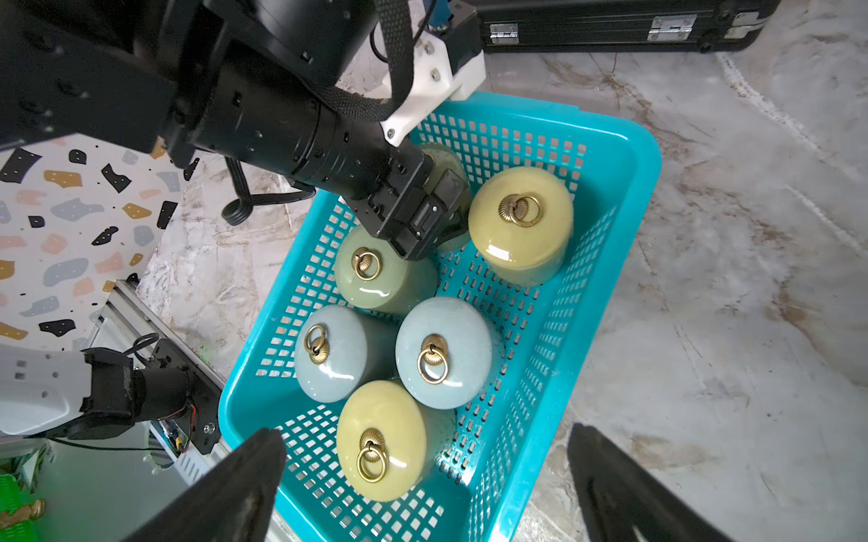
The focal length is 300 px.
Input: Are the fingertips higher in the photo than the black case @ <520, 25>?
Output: No.
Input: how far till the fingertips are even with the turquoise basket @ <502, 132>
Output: Around 22.3 cm forward.
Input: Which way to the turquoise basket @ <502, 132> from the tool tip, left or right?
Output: Confirmed: right.
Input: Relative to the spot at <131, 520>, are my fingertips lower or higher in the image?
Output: In the image, the fingertips appear higher than the spot at <131, 520>.
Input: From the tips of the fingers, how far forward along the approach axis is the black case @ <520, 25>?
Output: About 35.5 cm along the axis.
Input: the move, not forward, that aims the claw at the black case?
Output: 10.0 cm to the right and 16.4 cm up.
